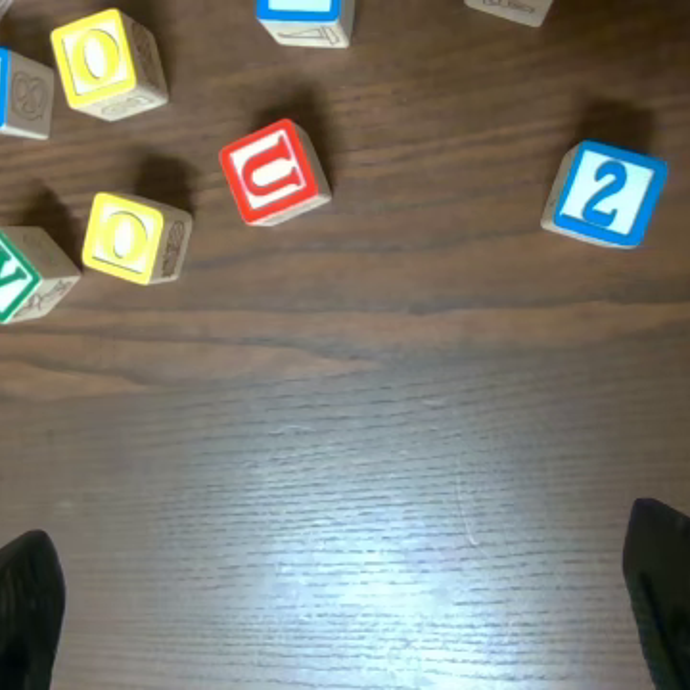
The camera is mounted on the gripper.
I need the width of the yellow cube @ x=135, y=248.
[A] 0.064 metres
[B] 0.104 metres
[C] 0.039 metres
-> [C] 0.039 metres
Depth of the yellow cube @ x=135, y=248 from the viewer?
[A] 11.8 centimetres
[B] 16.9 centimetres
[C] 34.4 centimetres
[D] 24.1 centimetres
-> [D] 24.1 centimetres
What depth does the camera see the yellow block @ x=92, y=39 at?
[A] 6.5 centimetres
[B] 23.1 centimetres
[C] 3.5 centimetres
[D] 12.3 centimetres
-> [B] 23.1 centimetres
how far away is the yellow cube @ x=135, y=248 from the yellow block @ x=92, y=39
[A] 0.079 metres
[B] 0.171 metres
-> [A] 0.079 metres
